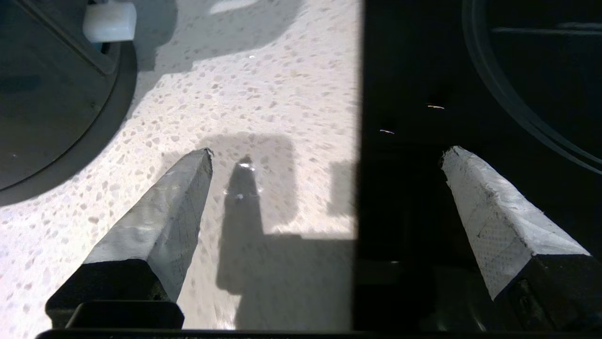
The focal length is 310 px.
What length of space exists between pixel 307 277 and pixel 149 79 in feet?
0.493

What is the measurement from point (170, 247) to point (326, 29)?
0.533 ft

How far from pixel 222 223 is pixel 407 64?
5.43 inches

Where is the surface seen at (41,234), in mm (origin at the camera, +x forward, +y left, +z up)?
(158, 136, -31)

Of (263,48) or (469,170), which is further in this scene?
(263,48)

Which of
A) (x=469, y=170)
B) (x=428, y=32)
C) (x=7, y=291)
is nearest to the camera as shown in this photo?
(x=469, y=170)

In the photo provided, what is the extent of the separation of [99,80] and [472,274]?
21.2 cm

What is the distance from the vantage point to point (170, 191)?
9.9 centimetres

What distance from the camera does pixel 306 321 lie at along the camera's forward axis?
0.140m

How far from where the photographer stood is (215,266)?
0.492 feet

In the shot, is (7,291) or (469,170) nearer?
(469,170)

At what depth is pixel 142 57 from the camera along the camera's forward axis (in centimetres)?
19.3

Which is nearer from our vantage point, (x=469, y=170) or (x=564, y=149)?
(x=469, y=170)

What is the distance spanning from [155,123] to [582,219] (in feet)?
0.728

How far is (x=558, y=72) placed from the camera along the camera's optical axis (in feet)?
0.559

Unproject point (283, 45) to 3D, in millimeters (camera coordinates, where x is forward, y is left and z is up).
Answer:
(191, 12, 80)

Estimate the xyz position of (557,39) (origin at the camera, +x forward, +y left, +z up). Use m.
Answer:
(0.178, -0.149, 0.079)

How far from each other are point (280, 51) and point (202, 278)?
138 mm

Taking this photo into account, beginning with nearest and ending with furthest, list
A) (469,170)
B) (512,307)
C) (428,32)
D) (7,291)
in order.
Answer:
(512,307) → (469,170) → (7,291) → (428,32)

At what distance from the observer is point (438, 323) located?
4.99 inches

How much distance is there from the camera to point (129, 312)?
66 millimetres

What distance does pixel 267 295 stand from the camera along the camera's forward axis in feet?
0.475

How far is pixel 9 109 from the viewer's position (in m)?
0.153
